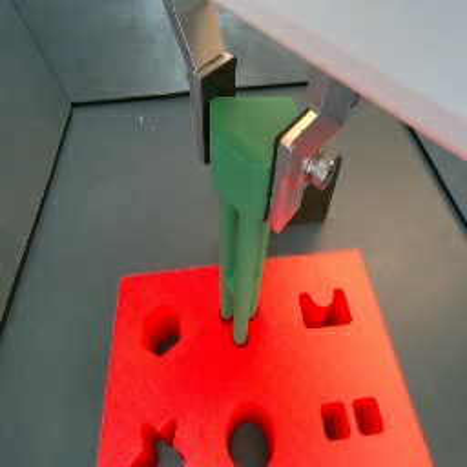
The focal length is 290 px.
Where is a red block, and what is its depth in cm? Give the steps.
Pixel: (323, 382)
Opposite edges: (112, 359), (394, 359)
Size in pixels = 394 - 112 = 282 px
Real size ≈ 22.7 cm
Distance = focal length × real size / size in pixels = 290 × 22.7 / 282 = 23.3 cm
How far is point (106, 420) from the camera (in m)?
0.208
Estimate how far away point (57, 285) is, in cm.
32.0
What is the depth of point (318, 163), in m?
0.102
